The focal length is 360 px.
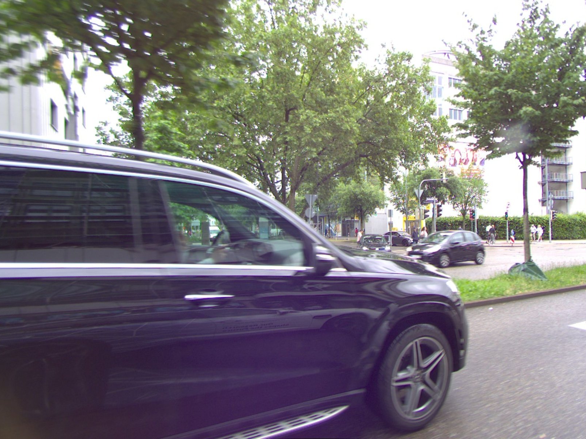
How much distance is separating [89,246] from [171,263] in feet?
3.41

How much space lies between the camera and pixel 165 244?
10.4 ft

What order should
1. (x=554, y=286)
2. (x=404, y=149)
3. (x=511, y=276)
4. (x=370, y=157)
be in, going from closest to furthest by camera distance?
1. (x=554, y=286)
2. (x=511, y=276)
3. (x=404, y=149)
4. (x=370, y=157)

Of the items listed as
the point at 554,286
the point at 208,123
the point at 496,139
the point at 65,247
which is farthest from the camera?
the point at 496,139

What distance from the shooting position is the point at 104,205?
181 cm

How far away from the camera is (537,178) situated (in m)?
59.7

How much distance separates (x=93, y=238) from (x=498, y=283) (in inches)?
322

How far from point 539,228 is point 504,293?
35012 mm

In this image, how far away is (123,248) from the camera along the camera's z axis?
6.13 ft

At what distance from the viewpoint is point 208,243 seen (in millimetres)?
3246

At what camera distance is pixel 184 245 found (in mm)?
3435

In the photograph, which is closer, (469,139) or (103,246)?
(103,246)

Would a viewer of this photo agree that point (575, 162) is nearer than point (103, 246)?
No

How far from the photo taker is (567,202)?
2388 inches

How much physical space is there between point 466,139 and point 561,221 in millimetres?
36597

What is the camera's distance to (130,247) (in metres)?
1.84

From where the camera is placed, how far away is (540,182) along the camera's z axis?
6142cm

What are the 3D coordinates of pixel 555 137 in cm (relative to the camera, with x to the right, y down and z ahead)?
(677, -205, 887)

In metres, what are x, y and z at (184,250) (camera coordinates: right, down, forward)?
(-1.02, 0.28, 3.47)

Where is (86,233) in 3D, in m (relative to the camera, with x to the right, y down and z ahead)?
(-1.06, 0.07, 1.94)

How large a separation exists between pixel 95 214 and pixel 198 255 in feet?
3.86

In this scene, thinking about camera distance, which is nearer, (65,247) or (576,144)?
(65,247)

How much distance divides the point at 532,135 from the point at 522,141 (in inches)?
48.5
